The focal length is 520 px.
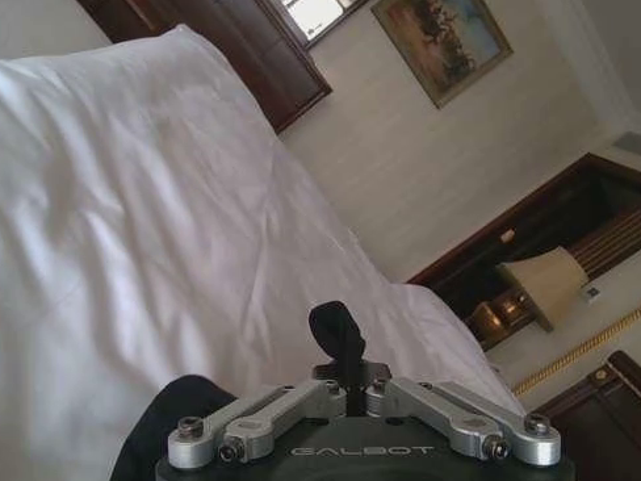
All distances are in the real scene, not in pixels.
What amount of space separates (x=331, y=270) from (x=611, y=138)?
353.9 centimetres

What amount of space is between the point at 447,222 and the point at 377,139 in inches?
33.07

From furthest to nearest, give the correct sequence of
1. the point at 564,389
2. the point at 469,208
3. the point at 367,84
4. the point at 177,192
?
the point at 469,208
the point at 367,84
the point at 564,389
the point at 177,192

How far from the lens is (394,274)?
4.010 metres

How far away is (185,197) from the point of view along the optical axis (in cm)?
52.6

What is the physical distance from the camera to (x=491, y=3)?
3.367m

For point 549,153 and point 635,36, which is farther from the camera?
point 549,153

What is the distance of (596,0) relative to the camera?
319.9 centimetres

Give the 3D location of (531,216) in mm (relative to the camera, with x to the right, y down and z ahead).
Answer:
(1544, -175, 3792)

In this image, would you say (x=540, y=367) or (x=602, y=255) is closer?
(x=540, y=367)

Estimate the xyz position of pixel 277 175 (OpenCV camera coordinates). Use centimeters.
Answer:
(-8.6, -13.0, 105.1)

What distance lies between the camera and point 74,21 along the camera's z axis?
1215 millimetres

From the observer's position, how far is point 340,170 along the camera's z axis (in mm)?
3678

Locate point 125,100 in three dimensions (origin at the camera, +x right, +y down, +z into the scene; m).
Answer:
(-0.214, -0.154, 0.571)

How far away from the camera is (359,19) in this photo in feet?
10.931

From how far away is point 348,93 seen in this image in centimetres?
349.6

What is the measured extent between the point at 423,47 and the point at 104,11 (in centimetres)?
194.1

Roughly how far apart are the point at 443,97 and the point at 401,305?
7.252 feet

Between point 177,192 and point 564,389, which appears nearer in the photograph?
point 177,192

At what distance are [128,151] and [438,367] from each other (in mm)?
1062

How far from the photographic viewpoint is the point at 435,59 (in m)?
3.458

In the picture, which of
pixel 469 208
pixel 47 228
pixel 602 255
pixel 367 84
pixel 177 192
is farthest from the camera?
pixel 469 208

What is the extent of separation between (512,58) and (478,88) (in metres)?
0.291
